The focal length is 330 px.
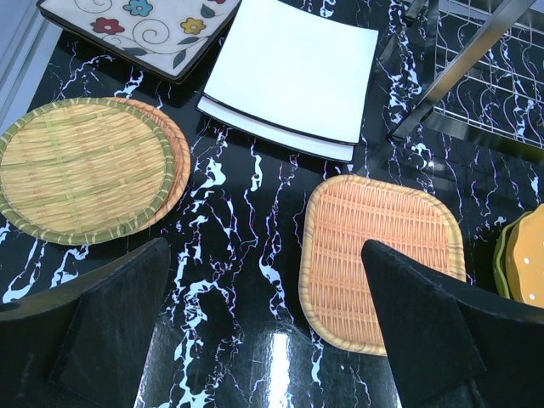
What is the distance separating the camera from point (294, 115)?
43.5 centimetres

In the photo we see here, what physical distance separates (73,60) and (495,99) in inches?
25.78

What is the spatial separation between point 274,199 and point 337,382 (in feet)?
0.720

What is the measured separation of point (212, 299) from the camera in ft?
1.191

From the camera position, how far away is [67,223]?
33.1 centimetres

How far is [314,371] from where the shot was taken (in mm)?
355

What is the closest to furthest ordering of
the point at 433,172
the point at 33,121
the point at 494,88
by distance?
1. the point at 33,121
2. the point at 433,172
3. the point at 494,88

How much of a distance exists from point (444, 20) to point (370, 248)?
649 millimetres

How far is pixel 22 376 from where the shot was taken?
6.2 cm

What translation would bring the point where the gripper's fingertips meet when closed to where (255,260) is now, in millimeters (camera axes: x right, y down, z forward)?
(-19, 43, 237)

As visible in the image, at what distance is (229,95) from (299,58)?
124mm

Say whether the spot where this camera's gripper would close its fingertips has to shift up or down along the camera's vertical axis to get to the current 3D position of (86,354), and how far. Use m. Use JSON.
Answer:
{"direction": "down", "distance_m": 0.017}

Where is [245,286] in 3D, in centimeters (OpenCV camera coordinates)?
(-3.2, 8.9, 37.4)

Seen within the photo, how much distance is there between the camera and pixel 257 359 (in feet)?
1.147

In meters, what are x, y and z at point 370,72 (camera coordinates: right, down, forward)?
(0.142, -0.197, 0.482)

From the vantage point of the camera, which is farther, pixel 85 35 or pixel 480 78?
pixel 480 78

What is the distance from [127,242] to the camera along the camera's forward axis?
14.48 inches

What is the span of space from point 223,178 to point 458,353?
0.363 meters

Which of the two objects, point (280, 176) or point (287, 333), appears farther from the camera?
point (280, 176)

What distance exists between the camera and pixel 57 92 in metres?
0.418

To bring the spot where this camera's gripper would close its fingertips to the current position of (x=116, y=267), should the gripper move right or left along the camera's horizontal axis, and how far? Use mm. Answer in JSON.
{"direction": "left", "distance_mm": 48}

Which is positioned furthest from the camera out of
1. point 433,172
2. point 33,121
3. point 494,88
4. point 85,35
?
point 494,88

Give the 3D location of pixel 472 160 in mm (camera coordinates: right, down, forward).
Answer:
(302, -71, 499)

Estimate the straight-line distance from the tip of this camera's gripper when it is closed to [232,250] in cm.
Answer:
24.3

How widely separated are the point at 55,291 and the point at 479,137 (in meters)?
0.490

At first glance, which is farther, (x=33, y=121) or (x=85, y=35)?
(x=85, y=35)

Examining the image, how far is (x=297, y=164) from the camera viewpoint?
44.2 centimetres
